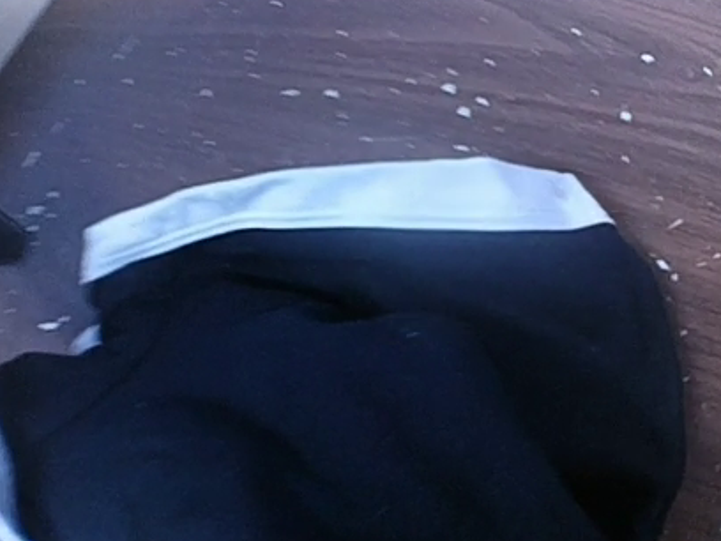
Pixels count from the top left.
How far is point [428, 400] away from point [700, 257], in cm? Round it. Digits only. Answer: 9
does point [426, 453] sit further than 30 cm away from the lens
(Y/N) Answer: N
Point [683, 202] and point [713, 435]: which is further from the camera? Answer: point [683, 202]
Which of these is closer to the viewer: point [52, 193] or point [377, 414]? Answer: point [377, 414]
